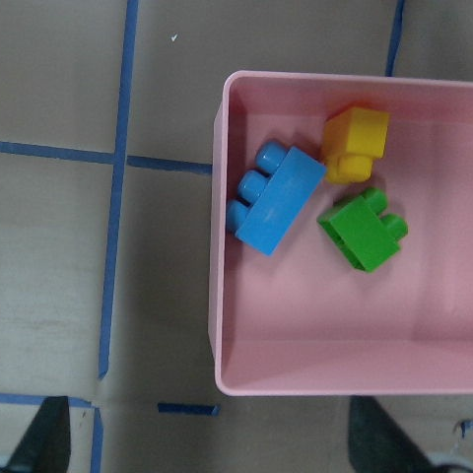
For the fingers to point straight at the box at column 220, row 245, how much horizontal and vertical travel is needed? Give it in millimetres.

right by 18, then up by 31

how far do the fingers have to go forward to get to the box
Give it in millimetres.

183

